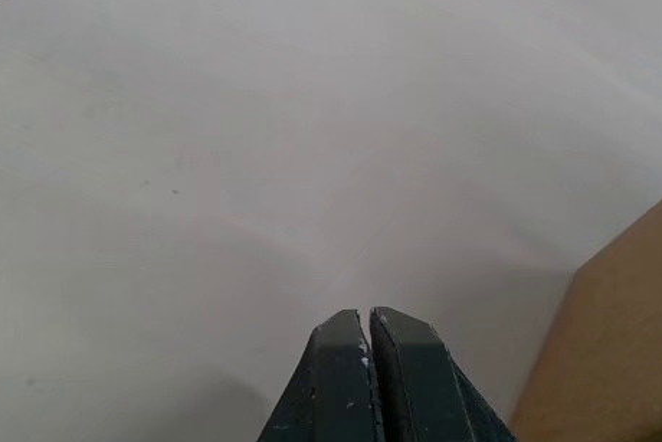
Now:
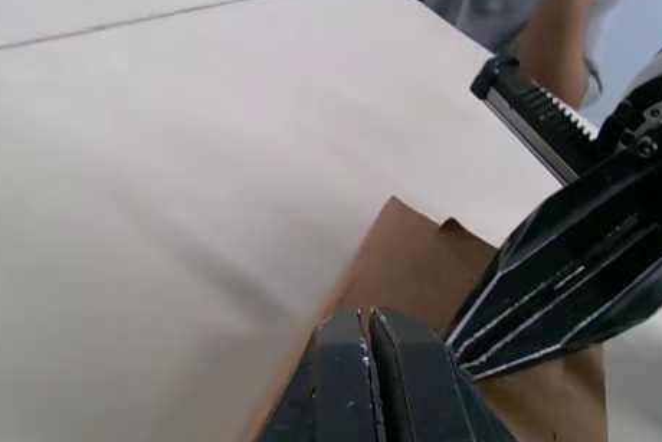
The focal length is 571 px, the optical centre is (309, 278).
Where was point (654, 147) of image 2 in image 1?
out of view
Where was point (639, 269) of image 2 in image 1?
out of view
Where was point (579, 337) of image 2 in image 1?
moved
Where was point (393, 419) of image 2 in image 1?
on the gripper
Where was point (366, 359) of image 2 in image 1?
on the gripper
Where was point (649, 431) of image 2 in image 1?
out of view
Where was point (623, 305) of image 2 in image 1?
out of view
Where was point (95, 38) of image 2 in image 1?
out of view
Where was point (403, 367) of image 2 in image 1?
on the gripper
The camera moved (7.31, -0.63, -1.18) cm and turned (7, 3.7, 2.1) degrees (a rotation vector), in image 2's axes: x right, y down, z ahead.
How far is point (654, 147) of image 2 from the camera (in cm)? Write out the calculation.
Match in image 1: out of view, so can't triangulate
Depth ≈ 12.7 cm
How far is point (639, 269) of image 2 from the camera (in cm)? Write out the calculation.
Match in image 1: out of view, so can't triangulate
Depth ≈ 11.7 cm
